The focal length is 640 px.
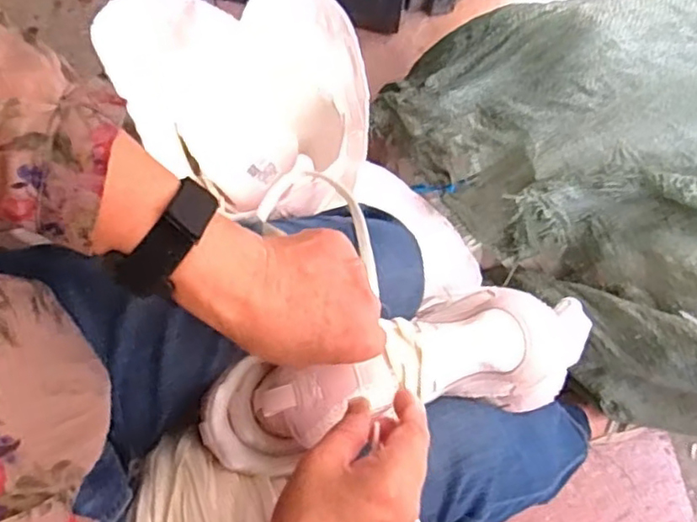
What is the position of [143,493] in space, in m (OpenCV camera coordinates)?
(-0.133, 0.151, 0.416)

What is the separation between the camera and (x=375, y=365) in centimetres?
42.0

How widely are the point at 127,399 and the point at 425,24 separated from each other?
0.76 m

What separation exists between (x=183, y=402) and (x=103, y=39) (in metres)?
0.28

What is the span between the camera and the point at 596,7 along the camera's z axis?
2.322 ft

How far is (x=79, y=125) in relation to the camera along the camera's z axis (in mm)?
280

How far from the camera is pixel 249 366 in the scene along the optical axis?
45.9 cm

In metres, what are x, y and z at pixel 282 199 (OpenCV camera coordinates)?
(-0.051, -0.048, 0.498)

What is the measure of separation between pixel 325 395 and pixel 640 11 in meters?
0.56

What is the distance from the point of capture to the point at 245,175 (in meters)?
0.56

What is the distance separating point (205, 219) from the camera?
0.31 m

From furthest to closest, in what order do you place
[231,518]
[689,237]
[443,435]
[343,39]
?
[689,237]
[343,39]
[443,435]
[231,518]

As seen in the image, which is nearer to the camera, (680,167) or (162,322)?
(162,322)

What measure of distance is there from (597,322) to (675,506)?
0.35 m

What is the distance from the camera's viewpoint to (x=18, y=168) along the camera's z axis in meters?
0.27

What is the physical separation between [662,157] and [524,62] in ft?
0.60

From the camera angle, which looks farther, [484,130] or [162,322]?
[484,130]

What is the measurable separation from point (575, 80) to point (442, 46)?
19.2 cm

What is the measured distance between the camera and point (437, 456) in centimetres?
44.4

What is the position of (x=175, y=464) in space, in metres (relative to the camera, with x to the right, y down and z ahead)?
(-0.117, 0.138, 0.434)

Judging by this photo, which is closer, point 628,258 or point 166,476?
point 166,476

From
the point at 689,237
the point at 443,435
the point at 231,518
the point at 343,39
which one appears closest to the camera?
the point at 231,518

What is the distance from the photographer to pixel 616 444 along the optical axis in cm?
86.3
